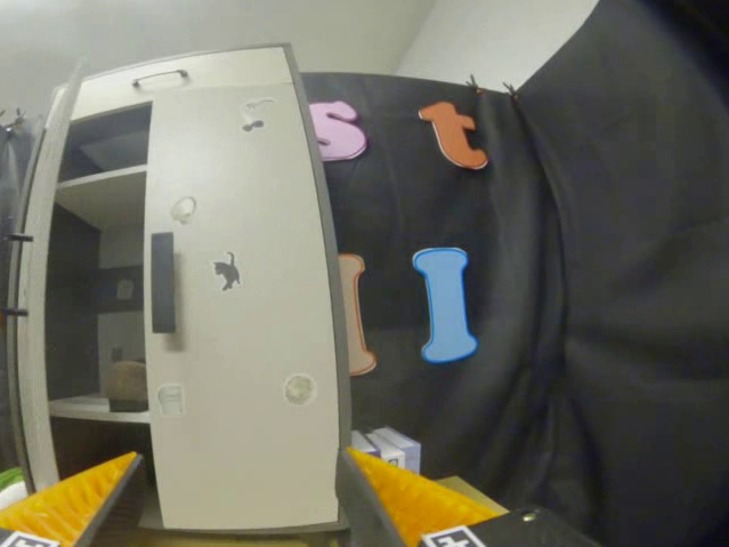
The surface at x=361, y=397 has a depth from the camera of 835 millimetres.
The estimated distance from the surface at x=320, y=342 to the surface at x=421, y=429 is 560 millimetres.
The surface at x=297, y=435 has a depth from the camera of 438 millimetres.
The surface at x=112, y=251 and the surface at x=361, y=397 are 726 millimetres apart.
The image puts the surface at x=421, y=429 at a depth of 861 millimetres.
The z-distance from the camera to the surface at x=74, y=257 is 587 millimetres.
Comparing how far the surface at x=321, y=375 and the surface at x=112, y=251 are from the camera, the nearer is the surface at x=321, y=375.
